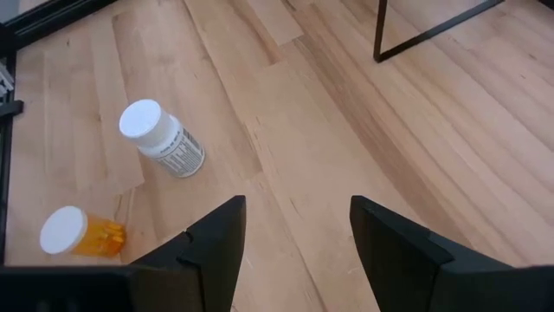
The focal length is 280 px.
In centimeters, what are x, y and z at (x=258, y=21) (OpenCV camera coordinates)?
(-2.5, -20.7, 42.9)

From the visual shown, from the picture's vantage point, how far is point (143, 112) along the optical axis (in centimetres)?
26.8

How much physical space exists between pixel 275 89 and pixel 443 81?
197mm

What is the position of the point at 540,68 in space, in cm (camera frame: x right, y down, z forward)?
(28.6, -9.5, 30.2)

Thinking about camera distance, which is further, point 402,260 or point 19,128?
point 19,128

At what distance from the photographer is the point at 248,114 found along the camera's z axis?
357mm

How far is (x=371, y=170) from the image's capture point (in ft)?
0.966

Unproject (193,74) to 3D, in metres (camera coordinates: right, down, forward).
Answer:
(-0.118, -0.120, 0.410)

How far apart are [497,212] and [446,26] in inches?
9.28

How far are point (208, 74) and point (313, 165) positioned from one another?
0.208 meters

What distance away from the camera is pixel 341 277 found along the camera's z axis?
0.258 m

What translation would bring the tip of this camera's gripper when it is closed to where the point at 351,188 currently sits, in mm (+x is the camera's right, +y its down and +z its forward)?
(68, 14, 182)

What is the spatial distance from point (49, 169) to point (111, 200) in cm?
12.6

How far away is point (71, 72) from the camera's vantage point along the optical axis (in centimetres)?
47.5

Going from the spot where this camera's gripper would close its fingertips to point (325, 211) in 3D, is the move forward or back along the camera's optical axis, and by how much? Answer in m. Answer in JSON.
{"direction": "forward", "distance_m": 0.178}

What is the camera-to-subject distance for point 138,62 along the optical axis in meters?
0.448

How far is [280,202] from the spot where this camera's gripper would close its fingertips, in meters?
0.194

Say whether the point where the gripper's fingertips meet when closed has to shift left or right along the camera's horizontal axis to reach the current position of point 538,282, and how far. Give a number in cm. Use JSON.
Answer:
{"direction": "right", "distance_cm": 2.6}

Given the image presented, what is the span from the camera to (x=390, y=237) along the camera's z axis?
0.077 m

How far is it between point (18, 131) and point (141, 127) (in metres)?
0.332

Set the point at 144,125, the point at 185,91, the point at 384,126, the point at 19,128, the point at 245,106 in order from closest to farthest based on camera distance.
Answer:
the point at 144,125, the point at 384,126, the point at 245,106, the point at 185,91, the point at 19,128

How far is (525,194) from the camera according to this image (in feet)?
0.836

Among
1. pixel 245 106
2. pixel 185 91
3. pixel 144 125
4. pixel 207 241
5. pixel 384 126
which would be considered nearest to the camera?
pixel 207 241

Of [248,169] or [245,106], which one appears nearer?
[248,169]

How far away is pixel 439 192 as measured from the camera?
0.271m

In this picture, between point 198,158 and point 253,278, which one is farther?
point 198,158

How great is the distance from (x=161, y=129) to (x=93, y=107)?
0.236 metres
